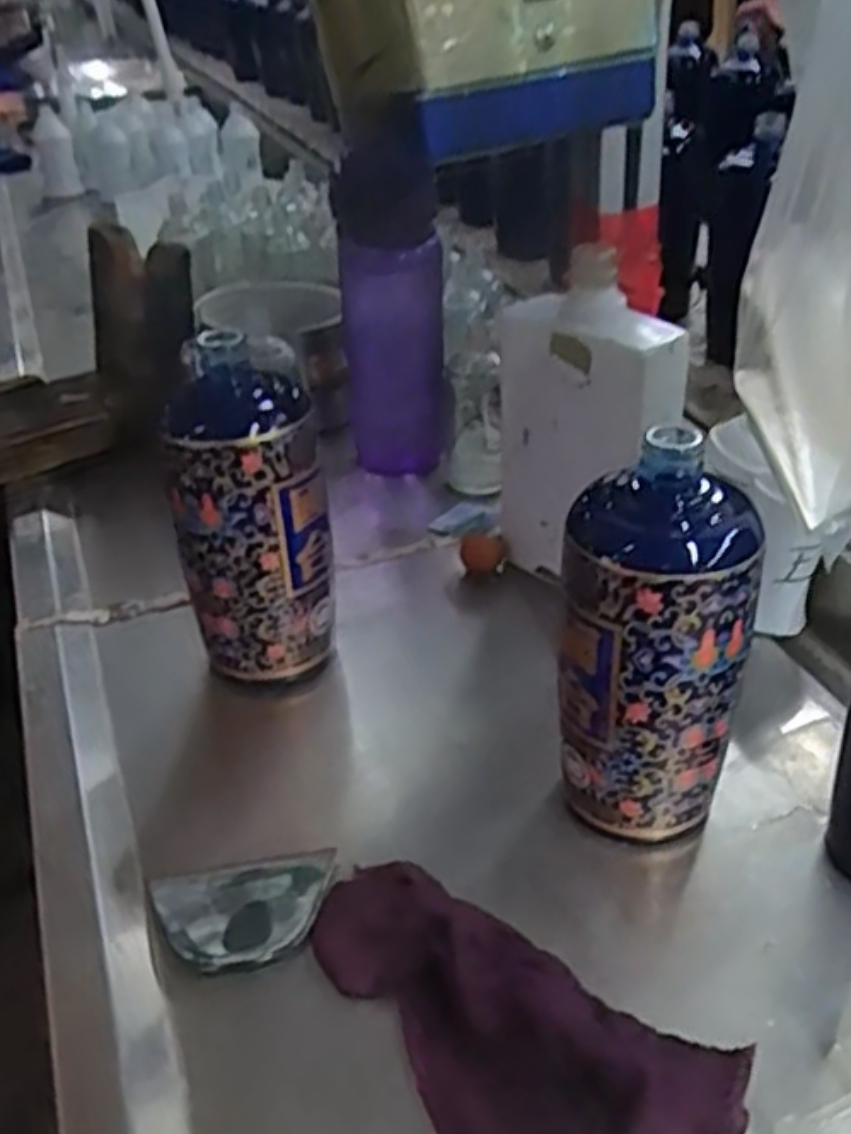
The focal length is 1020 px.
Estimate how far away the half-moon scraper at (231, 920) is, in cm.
45.1
